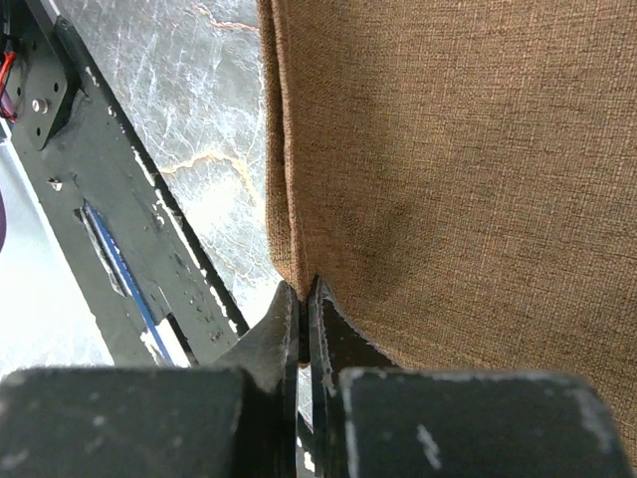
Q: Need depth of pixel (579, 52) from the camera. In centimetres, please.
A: ~13 cm
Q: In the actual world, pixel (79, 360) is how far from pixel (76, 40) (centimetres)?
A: ~22 cm
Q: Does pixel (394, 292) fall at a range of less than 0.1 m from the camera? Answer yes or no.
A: no
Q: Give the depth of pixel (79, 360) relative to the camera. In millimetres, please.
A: ~313 mm
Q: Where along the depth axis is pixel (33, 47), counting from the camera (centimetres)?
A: ~29 cm
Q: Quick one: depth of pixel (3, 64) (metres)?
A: ~0.30 m
